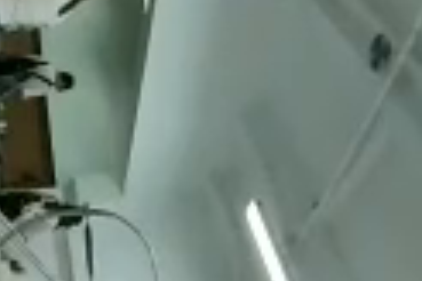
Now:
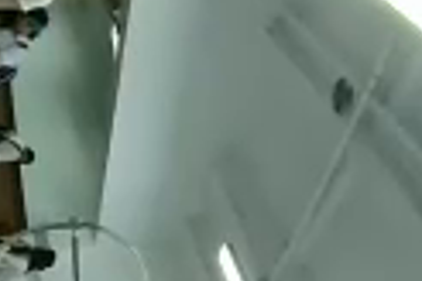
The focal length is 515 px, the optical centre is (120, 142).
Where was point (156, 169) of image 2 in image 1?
[185, 124]
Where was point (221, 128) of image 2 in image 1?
[252, 84]
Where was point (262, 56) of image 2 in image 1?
[296, 11]
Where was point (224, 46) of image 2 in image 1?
[258, 0]
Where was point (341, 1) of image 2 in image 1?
out of view
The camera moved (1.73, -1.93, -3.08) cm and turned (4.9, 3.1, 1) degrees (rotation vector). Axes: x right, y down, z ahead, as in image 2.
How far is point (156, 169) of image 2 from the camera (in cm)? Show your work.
In image 1: (185, 124)
Lens distortion: small
Without the rotation = (185, 124) rotated by (-4.9, -3.1, -1) degrees = (157, 167)
Parallax in y = 167 − 169 = -2 px, too small to triangulate
Depth by eye ≈ 522.8 cm
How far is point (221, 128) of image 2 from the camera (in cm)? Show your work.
In image 1: (252, 84)
Lens distortion: small
Without the rotation = (252, 84) rotated by (-4.9, -3.1, -1) degrees = (221, 127)
Parallax in y = 127 − 128 = -1 px, too small to triangulate
Depth by eye ≈ 500.2 cm
